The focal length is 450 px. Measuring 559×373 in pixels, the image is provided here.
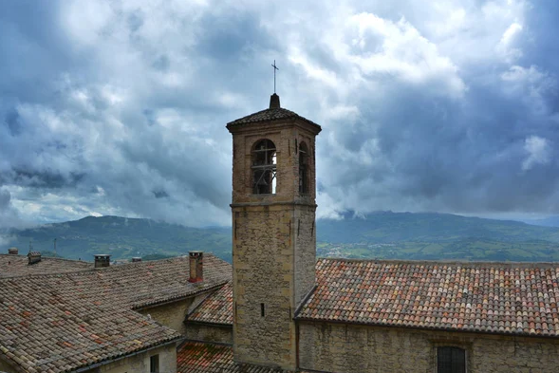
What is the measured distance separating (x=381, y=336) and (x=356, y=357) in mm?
1422

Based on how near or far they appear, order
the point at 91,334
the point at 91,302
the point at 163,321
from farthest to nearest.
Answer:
1. the point at 163,321
2. the point at 91,302
3. the point at 91,334

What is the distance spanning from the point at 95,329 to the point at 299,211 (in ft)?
31.4

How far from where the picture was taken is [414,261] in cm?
2044

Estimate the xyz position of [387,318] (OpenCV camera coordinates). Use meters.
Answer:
(4.22, 5.15, 17.65)

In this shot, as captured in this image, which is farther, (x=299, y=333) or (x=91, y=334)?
(x=299, y=333)

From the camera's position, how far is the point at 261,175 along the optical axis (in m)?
21.6

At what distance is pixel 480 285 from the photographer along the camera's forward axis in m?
18.3

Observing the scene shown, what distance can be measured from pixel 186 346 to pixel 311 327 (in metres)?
7.88

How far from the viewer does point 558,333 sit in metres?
15.1

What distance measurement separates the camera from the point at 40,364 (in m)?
13.7

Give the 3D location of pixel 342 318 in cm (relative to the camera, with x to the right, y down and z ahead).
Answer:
(254, 534, 1831)

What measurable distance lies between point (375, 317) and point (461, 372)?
12.0ft

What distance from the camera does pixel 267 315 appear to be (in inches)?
795

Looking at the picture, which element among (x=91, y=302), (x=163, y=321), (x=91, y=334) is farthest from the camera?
(x=163, y=321)

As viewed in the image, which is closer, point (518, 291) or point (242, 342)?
point (518, 291)

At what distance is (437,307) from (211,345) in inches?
459

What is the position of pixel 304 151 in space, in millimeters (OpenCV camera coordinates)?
(1200, -1708, 22036)

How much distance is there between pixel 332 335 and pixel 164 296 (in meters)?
9.22

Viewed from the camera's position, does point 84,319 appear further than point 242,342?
No

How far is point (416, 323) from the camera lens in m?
17.1

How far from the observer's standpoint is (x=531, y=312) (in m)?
16.3

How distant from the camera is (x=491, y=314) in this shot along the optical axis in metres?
16.6
